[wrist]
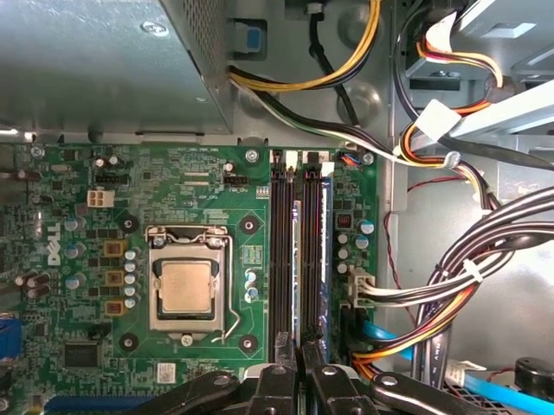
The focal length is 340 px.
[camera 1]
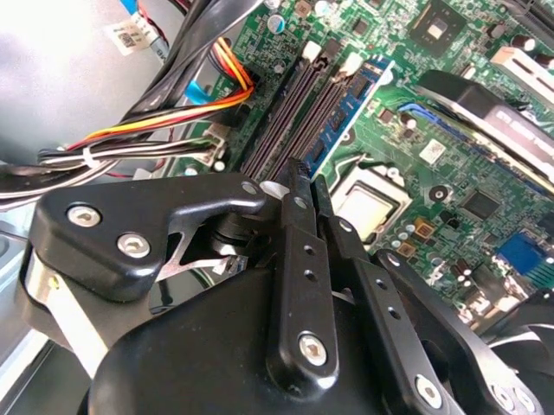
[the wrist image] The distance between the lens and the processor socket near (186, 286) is twenty-one centimetres.
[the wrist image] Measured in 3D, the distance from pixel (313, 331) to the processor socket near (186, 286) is eight centimetres.
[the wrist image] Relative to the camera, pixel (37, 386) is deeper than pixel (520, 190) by four centimetres.
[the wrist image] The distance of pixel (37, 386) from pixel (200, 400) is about nineteen centimetres.
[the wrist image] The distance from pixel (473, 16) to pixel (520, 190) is nine centimetres.
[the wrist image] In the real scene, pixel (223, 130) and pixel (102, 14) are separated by thirteen centimetres, point to point.
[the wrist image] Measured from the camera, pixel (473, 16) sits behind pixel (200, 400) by six centimetres.
